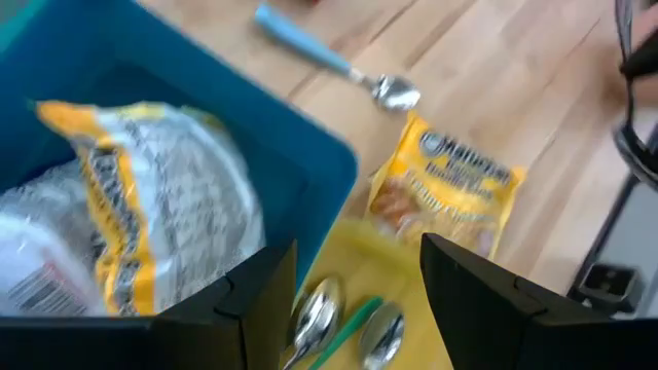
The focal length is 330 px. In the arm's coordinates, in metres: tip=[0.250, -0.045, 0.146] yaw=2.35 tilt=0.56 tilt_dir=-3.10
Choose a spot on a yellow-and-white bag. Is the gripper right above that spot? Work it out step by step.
Yellow-and-white bag: pixel (135, 206)
Going straight down, the gripper lands at: (265, 223)
Error right in the picture ≈ -0.076 m
Error up in the picture ≈ 0.013 m
Picture right, in the arm's axes = (cos(yaw), sin(yaw)) = (cos(2.35), sin(2.35)) = (-0.703, 0.711)
Picture up, in the arm's axes = (-sin(yaw), cos(yaw)) = (-0.711, -0.703)
Move = error right × picture right + error up × picture up = -0.076 × (-0.703, 0.711) + 0.013 × (-0.711, -0.703) = (0.044, -0.063) m
Target = tip + move = (0.250, -0.045) + (0.044, -0.063) = (0.294, -0.108) m
Length of the move = √(0.044² + (-0.063)²) = 0.077 m
Lined up (within 0.02 m)? 0.077 ≥ 0.02, so no
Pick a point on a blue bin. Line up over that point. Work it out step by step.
Blue bin: pixel (154, 93)
Going straight down, the gripper lands at: (265, 223)
Error right in the picture ≈ -0.079 m
Error up in the picture ≈ 0.094 m
Picture right, in the arm's axes = (cos(yaw), sin(yaw)) = (cos(2.35), sin(2.35)) = (-0.703, 0.711)
Picture up, in the arm's axes = (-sin(yaw), cos(yaw)) = (-0.711, -0.703)
Move = error right × picture right + error up × picture up = -0.079 × (-0.703, 0.711) + 0.094 × (-0.711, -0.703) = (-0.011, -0.122) m
Target = tip + move = (0.250, -0.045) + (-0.011, -0.122) = (0.239, -0.167) m
Length of the move = √((-0.011)² + (-0.122)²) = 0.122 m
Lined up before the move (within 0.02 m)? 0.122 ≥ 0.02, so no
